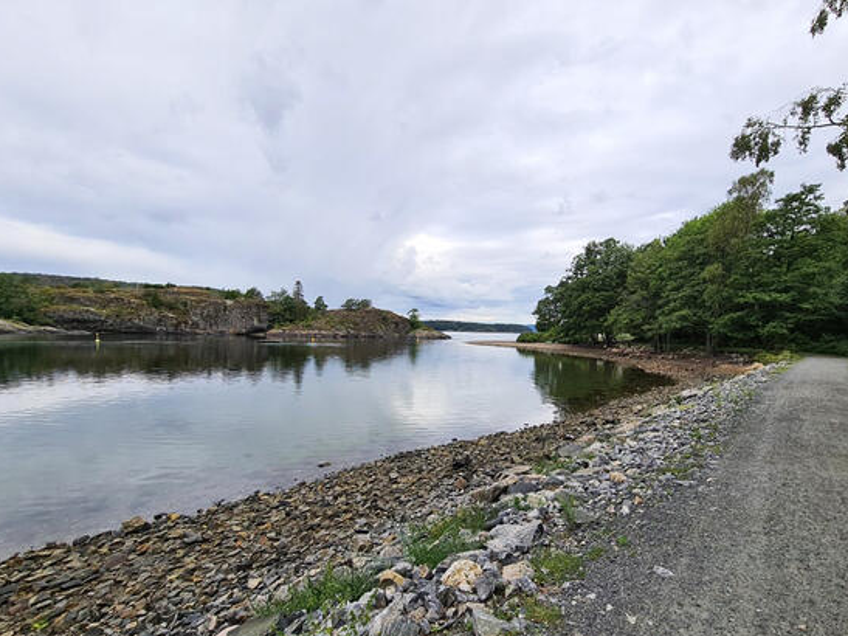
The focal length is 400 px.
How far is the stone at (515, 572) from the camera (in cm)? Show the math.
Edges: (501, 576), (532, 568)
True size ≈ 31.8 cm
Apparent size = √((532 − 501)² + (576 − 568)²) = 32 px
Depth = focal length × true size / apparent size = 400 × 31.8 / 32 = 397.5 cm
